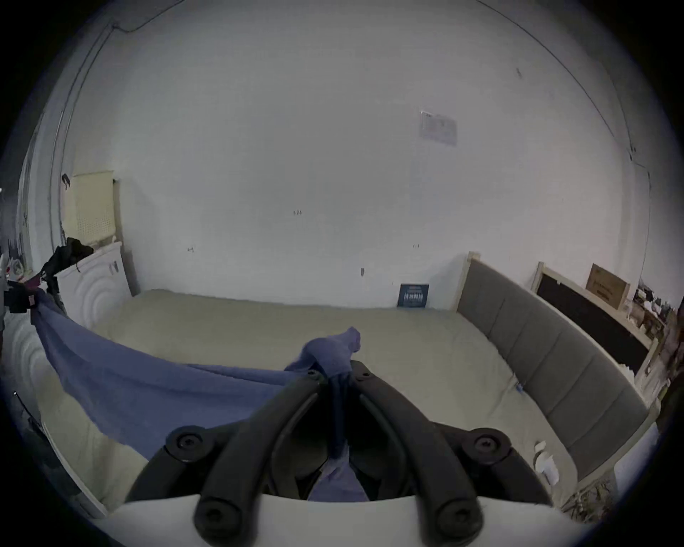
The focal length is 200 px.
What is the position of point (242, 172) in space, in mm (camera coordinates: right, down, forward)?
(-488, -497, 837)

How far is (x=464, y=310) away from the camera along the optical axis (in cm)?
97.4

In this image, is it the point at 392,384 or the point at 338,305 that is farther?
the point at 338,305

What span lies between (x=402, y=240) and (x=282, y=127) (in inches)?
32.49

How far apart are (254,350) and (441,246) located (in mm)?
1040

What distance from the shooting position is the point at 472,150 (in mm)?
830

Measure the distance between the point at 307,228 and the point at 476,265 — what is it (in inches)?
35.33

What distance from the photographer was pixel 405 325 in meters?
0.93

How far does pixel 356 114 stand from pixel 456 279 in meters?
1.06

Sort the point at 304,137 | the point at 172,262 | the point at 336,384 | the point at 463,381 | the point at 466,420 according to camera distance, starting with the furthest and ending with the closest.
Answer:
1. the point at 172,262
2. the point at 304,137
3. the point at 463,381
4. the point at 466,420
5. the point at 336,384

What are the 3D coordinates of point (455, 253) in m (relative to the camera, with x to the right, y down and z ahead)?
(0.649, -0.120, 1.041)

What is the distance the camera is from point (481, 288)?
0.86m

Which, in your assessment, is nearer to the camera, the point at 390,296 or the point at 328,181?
the point at 328,181

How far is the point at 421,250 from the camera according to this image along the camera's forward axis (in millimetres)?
1027

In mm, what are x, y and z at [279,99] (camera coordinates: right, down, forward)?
(-301, -845, 711)

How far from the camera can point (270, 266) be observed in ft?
3.33

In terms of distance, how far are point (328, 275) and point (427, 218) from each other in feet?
1.96

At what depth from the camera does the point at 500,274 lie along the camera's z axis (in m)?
0.75

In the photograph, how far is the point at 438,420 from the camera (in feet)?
1.44

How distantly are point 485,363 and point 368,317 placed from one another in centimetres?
58.9

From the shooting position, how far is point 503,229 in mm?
1000

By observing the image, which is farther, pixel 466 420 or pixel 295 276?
pixel 295 276

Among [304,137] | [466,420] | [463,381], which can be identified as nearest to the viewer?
[466,420]
